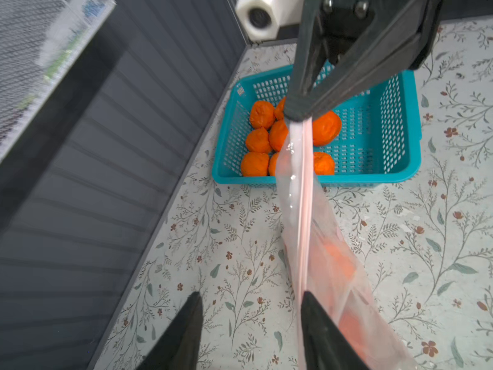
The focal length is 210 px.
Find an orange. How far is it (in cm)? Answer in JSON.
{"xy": [257, 140], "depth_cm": 47.8}
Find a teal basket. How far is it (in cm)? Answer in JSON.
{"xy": [374, 150], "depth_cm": 41.2}
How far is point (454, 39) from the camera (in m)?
0.432
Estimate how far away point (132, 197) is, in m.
0.543
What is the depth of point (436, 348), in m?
0.284
